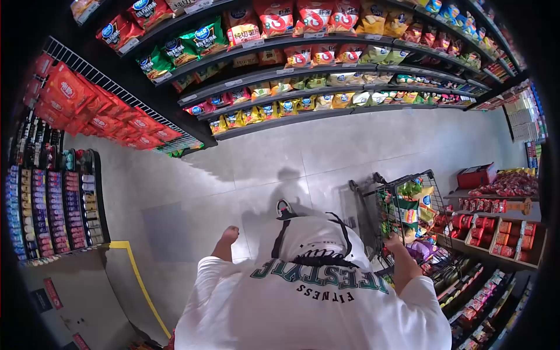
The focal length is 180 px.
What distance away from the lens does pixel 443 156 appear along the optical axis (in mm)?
1567

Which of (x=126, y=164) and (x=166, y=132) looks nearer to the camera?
(x=166, y=132)

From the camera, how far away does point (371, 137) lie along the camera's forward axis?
145.5cm

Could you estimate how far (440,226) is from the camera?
118.6cm

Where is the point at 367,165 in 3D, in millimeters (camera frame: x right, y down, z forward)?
(767, -151, 1431)

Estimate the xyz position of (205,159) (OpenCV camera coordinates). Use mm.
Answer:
(-657, -209, 1498)

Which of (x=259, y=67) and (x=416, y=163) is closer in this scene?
(x=259, y=67)

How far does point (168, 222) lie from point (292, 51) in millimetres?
1776

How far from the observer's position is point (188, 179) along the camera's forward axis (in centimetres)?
153.5

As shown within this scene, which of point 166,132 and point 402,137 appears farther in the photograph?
point 402,137

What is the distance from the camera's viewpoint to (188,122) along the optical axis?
1.026m

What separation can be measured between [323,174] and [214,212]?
1.000 m

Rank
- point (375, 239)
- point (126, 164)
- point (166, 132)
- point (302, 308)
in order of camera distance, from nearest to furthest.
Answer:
point (302, 308) < point (166, 132) < point (375, 239) < point (126, 164)

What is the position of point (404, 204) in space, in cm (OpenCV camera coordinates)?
(64.3, 11.2, 75.4)

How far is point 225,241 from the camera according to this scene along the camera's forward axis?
657 millimetres

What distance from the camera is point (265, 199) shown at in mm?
1462

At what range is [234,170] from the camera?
148.7 cm

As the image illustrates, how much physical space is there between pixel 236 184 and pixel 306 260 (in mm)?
1225

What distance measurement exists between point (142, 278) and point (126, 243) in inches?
20.03

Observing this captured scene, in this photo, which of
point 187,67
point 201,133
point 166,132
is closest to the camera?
point 187,67

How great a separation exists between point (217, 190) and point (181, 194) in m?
0.410

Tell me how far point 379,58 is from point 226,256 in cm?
122.1

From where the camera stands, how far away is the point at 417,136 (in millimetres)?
1513
